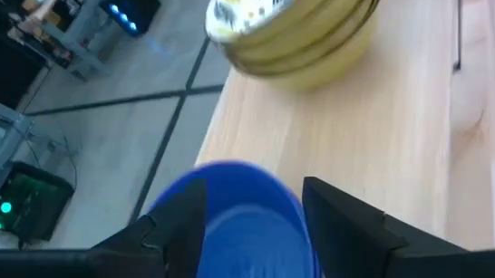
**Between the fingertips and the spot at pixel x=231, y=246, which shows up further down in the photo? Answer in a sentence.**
In the photo, the spot at pixel x=231, y=246 appears further down.

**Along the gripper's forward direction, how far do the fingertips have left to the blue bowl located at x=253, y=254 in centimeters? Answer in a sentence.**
Looking down the gripper's axis, the fingertips are behind the blue bowl by 6.0 cm.

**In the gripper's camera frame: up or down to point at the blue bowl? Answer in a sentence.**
To point straight at the blue bowl, the robot's hand shifts in its camera picture down.

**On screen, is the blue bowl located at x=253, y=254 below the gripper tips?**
Yes.

